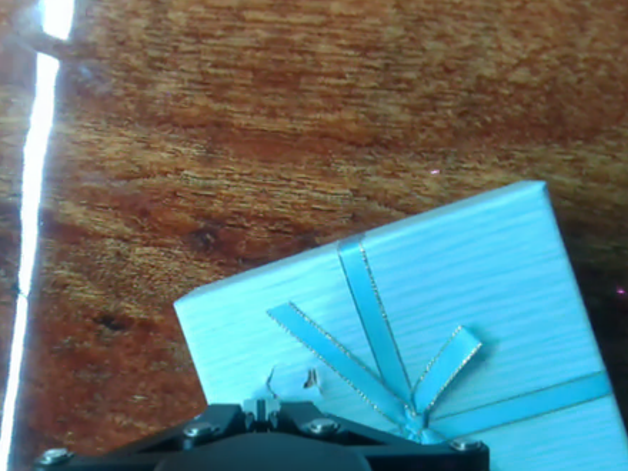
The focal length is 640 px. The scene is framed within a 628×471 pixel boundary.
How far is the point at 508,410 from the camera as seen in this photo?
237mm

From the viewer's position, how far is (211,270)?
32.9 centimetres

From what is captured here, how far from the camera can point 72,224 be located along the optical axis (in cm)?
33.5

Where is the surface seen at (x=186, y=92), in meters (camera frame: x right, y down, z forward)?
(-0.064, -0.072, 0.321)

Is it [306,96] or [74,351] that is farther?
[74,351]

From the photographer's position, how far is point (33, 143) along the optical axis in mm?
333

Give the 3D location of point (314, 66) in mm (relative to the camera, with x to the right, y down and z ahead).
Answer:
(0, -82, 312)

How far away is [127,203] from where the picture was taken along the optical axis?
331mm

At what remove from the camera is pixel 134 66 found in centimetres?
32.3

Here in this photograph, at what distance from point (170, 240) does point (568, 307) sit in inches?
7.51

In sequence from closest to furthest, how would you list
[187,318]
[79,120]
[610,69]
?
[187,318], [610,69], [79,120]

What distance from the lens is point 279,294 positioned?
0.232 m

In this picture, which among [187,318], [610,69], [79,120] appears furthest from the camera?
[79,120]

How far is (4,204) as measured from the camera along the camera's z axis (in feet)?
1.112

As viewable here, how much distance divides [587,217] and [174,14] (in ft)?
0.720

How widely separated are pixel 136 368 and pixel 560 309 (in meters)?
0.214

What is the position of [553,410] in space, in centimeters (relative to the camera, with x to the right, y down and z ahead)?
(8.5, 6.2, 23.7)

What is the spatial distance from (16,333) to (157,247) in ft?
0.313

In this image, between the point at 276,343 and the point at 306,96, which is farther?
the point at 306,96

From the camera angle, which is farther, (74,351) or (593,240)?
(74,351)

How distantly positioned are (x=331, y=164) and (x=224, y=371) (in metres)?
0.125

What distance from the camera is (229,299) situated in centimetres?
23.2

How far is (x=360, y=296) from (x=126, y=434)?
185mm
